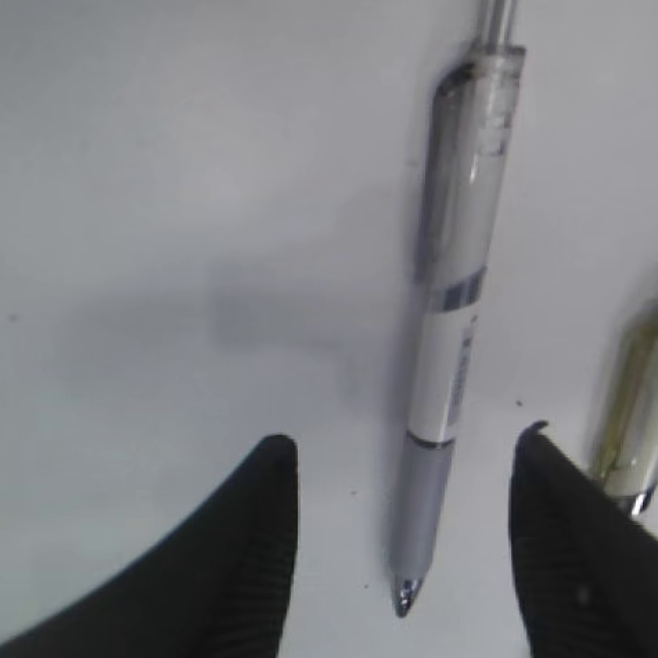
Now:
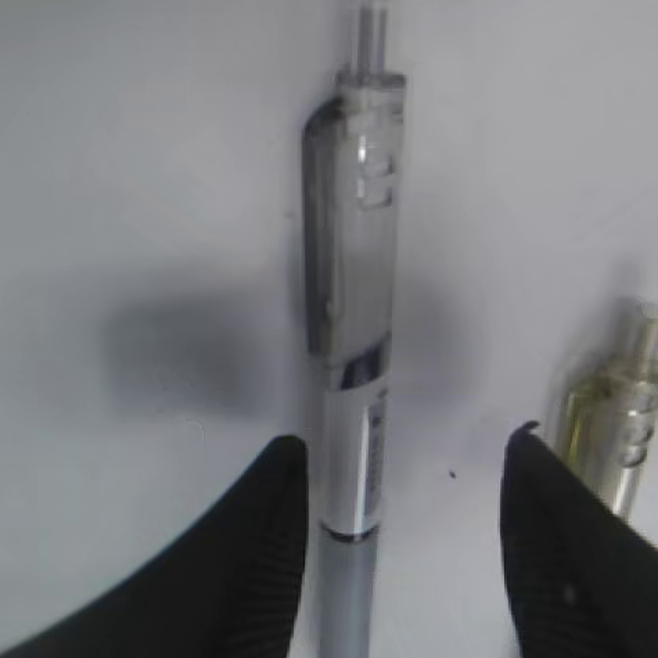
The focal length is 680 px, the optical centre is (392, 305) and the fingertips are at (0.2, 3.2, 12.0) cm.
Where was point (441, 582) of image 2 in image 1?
[501, 499]
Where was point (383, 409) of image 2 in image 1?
[472, 333]
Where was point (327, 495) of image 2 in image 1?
[417, 406]
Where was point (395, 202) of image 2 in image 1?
[505, 153]
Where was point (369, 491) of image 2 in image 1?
[453, 404]
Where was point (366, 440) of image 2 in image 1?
[456, 358]
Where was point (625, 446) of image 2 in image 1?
out of view
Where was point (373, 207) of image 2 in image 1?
[487, 155]
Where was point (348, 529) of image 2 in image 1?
[433, 438]
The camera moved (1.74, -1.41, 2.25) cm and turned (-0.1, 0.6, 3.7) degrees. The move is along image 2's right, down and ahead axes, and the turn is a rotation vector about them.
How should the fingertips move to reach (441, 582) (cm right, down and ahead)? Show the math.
Same point in image 1: (501, 499)
Lens distortion: small
Corrected for the turn = (501, 499) rotated by (0.1, -0.6, -3.7) degrees = (506, 490)
Parallax in y = 490 - 582 = -92 px
Pixels from centre = 490 - 305 = 185 px
Depth = (focal length * move down - pixels from centre * move ahead) / parallax = (680 * (-1.41) - 185 * 2.25) / (-92) = (-958.8 - 416.25) / (-92) = -1375.05 / (-92) = 14.9 cm
Right of the camera = (x - centre x) * depth / focal length = (441 - 392) * 14.9 / 680 = 1.1 cm
Down from the camera = (y - centre y) * depth / focal length = (582 - 305) * 14.9 / 680 = 6.1 cm
Offset = (right, down, depth) - fingertips = (1.1, 6.1, 14.9) - (0.2, 3.2, 12.0) = (0.9, 2.9, 2.9) cm
Between the fingers? no
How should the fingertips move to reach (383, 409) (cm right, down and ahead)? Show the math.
Same point in image 1: (472, 333)
Lens distortion: small
Corrected for the turn = (472, 333) rotated by (0.1, -0.6, -3.7) degrees = (466, 327)
Parallax in x = 466 - 383 = 83 px
Pixels from centre = 466 - 392 = 74 px
Depth = (focal length * move right - pixels from centre * move ahead) / parallax = (680 * 1.74 - 74 * 2.25) / 83 = (1183.2 - 166.5) / 83 = 1016.7 / 83 = 12.2 cm
Right of the camera = (x - centre x) * depth / focal length = (383 - 392) * 12.2 / 680 = -0.2 cm
Down from the camera = (y - centre y) * depth / focal length = (409 - 305) * 12.2 / 680 = 1.9 cm
Offset = (right, down, depth) - fingertips = (-0.2, 1.9, 12.2) - (0.2, 3.2, 12.0) = (-0.4, -1.3, 0.2) cm
Between the fingers? maybe
